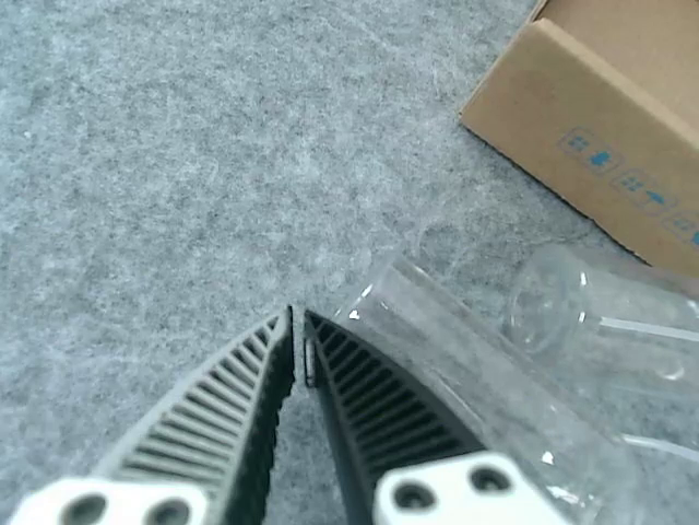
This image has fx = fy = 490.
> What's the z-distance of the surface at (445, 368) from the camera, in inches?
5.6 inches
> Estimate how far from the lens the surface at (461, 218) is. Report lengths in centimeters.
16.2 centimeters
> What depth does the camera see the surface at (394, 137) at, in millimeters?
166 millimeters
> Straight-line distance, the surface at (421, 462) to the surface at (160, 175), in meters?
0.115 meters
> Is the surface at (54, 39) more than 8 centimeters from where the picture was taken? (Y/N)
Y
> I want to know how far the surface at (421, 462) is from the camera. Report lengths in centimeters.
8.2 centimeters
